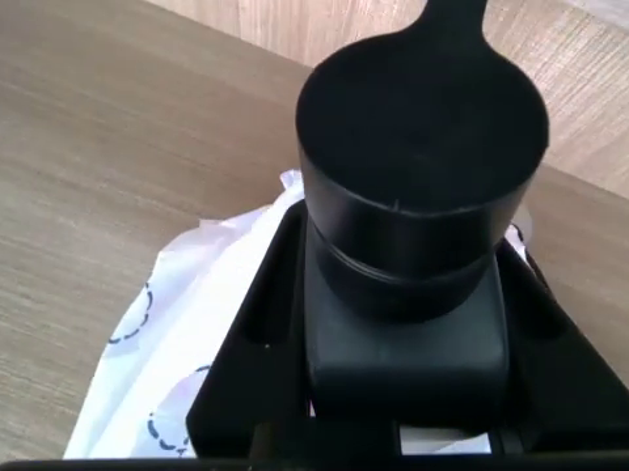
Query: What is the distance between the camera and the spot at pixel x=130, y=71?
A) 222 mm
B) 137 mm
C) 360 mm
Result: C)
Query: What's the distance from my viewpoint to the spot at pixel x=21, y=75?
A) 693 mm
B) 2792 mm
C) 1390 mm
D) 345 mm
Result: D)
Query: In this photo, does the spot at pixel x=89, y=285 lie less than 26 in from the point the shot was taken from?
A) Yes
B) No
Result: A)
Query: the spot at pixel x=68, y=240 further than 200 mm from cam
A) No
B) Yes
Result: B)
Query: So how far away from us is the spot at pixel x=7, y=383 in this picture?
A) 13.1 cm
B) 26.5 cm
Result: B)
